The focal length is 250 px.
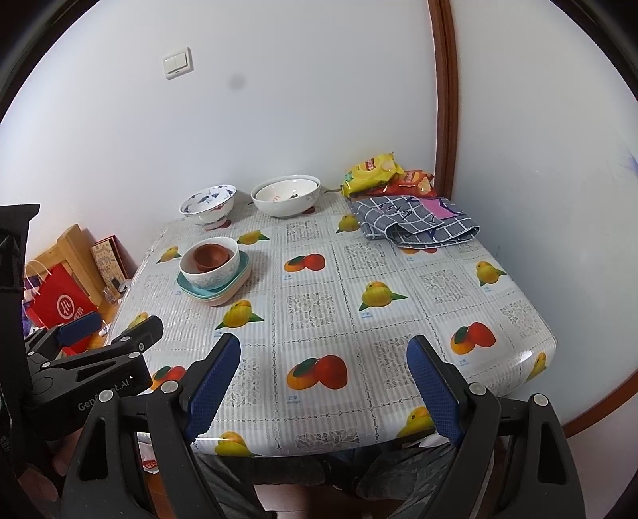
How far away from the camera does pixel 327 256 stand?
1.675ft

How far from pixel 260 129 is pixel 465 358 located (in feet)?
2.482

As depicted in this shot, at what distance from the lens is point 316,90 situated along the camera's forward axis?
1.889 feet

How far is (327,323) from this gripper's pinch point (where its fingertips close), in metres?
0.258

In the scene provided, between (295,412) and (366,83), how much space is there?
0.819m

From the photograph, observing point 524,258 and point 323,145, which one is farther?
point 323,145

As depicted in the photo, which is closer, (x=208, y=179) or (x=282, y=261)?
(x=282, y=261)

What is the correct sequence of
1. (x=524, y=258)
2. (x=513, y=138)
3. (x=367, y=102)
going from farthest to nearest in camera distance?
1. (x=367, y=102)
2. (x=524, y=258)
3. (x=513, y=138)

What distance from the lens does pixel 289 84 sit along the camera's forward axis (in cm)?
55.5

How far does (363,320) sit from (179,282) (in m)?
0.355

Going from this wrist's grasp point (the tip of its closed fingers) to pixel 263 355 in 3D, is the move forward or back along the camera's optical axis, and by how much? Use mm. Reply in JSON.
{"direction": "forward", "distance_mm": 220}

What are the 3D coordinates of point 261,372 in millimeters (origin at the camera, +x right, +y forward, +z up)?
(-90, 328, -144)

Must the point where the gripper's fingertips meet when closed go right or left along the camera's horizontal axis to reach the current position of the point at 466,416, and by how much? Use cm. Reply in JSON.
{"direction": "right", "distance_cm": 4.8}

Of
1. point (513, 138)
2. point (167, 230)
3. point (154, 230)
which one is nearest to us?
point (513, 138)

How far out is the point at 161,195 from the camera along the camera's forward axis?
0.691m

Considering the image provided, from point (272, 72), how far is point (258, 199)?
392 millimetres

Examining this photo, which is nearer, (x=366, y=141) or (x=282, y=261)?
(x=282, y=261)

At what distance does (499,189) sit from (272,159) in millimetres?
677

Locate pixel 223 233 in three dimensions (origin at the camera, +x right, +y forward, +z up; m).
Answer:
(-0.276, 0.630, 0.106)

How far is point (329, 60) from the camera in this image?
1.694 feet

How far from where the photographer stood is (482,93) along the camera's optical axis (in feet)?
1.452

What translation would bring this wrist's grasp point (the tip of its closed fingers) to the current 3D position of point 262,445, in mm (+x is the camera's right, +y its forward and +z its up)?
(-79, 120, -184)

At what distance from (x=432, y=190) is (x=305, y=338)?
20.39 inches

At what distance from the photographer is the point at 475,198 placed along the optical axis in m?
0.643

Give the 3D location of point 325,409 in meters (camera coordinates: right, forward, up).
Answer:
(0.002, 0.282, -0.176)

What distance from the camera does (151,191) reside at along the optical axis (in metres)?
0.670

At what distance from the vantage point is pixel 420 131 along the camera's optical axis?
68.2 cm
